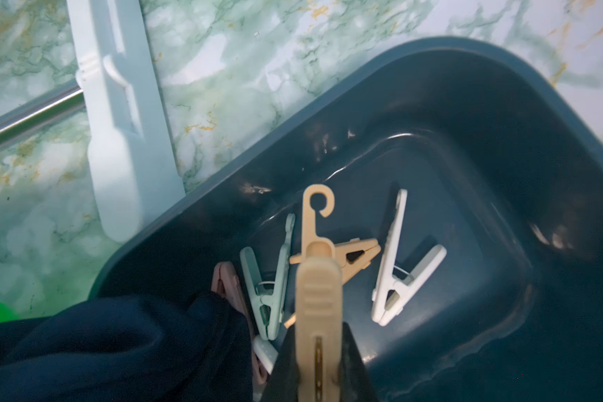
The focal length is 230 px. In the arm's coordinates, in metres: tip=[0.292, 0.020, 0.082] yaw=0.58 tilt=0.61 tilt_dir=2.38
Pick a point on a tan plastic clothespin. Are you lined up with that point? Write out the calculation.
Tan plastic clothespin: at (326, 294)
Going straight down, the gripper lands at: (309, 338)
Gap right in the image ≈ 0.010 m
Gap up in the image ≈ 0.023 m
Image right, in the arm's axes = (cos(yaw), sin(yaw)) = (cos(0.58), sin(0.58)) = (0.836, 0.548)
Image up, in the arm's axes = (-sin(yaw), cos(yaw)) = (-0.548, 0.836)
Move = gap right × image right + gap up × image up = 0.010 × (0.836, 0.548) + 0.023 × (-0.548, 0.836) = (-0.004, 0.025) m
New position = tip + move = (0.292, 0.020) + (-0.004, 0.025) = (0.288, 0.045) m
Length of the move = √((-0.004)² + 0.025²) = 0.025 m
Lined up (within 0.02 m)? 0.025 ≥ 0.02, so no
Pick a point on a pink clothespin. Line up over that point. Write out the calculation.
Pink clothespin: at (225, 285)
Going straight down, the gripper lands at: (309, 338)
Gap right in the image ≈ -0.064 m
Gap up in the image ≈ 0.008 m
Image right, in the arm's axes = (cos(yaw), sin(yaw)) = (cos(0.58), sin(0.58)) = (0.836, 0.548)
Image up, in the arm's axes = (-sin(yaw), cos(yaw)) = (-0.548, 0.836)
Move = gap right × image right + gap up × image up = -0.064 × (0.836, 0.548) + 0.008 × (-0.548, 0.836) = (-0.058, -0.028) m
New position = tip + move = (0.292, 0.020) + (-0.058, -0.028) = (0.234, -0.008) m
Length of the move = √((-0.058)² + (-0.028)²) = 0.064 m
Lined up before the move (within 0.02 m)? 0.064 ≥ 0.02, so no
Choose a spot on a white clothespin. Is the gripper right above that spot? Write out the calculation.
White clothespin: at (386, 307)
Going straight down, the gripper lands at: (309, 338)
Gap right in the image ≈ 0.039 m
Gap up in the image ≈ -0.002 m
Image right, in the arm's axes = (cos(yaw), sin(yaw)) = (cos(0.58), sin(0.58)) = (0.836, 0.548)
Image up, in the arm's axes = (-sin(yaw), cos(yaw)) = (-0.548, 0.836)
Move = gap right × image right + gap up × image up = 0.039 × (0.836, 0.548) + (-0.002) × (-0.548, 0.836) = (0.034, 0.020) m
New position = tip + move = (0.292, 0.020) + (0.034, 0.020) = (0.326, 0.040) m
Length of the move = √(0.034² + 0.020²) = 0.039 m
Lined up (within 0.02 m)? 0.039 ≥ 0.02, so no
